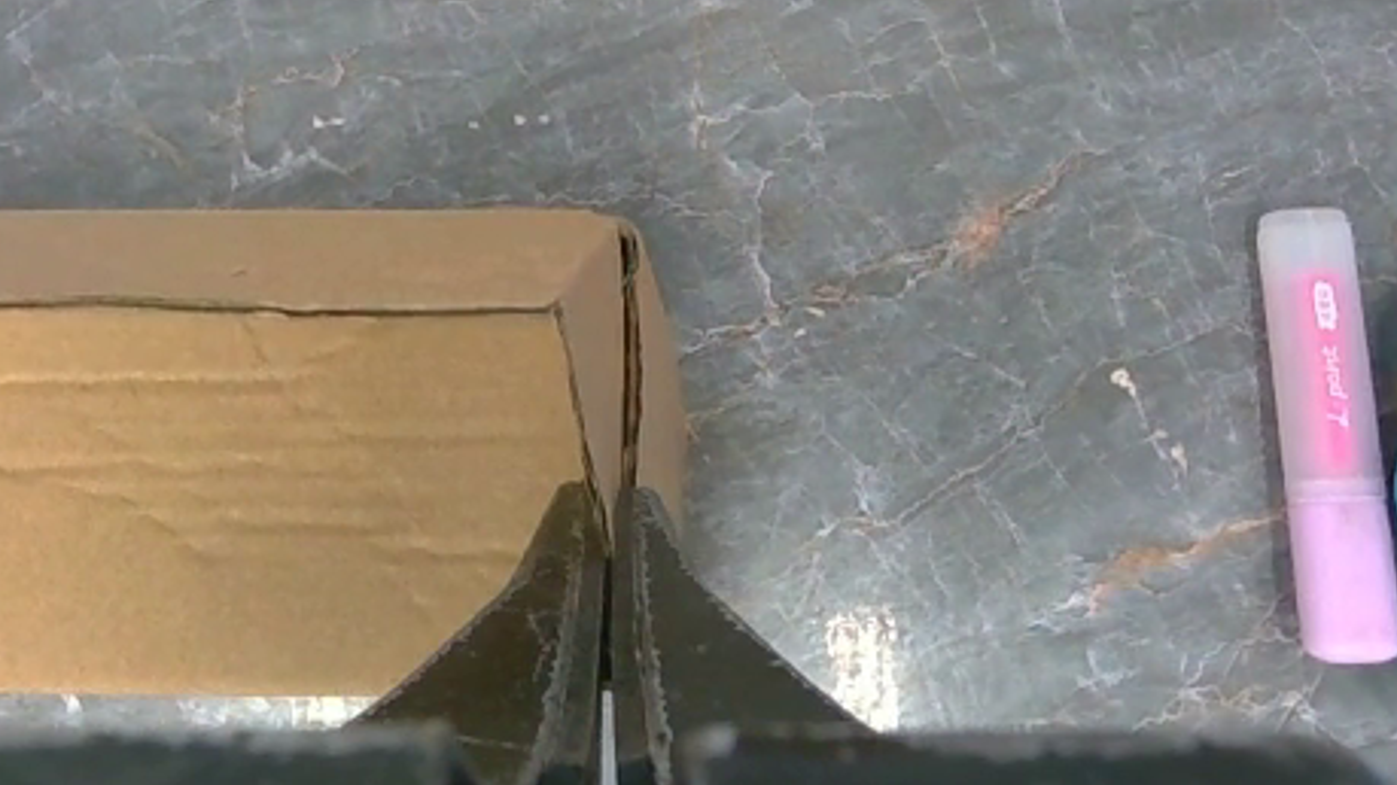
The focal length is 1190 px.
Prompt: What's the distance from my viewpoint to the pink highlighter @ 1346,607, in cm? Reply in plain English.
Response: The z-distance from the camera to the pink highlighter @ 1346,607 is 29.7 centimeters.

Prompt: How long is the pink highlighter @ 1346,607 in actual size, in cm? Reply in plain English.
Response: In the real world, the longest dimension of the pink highlighter @ 1346,607 is about 11.7 centimeters.

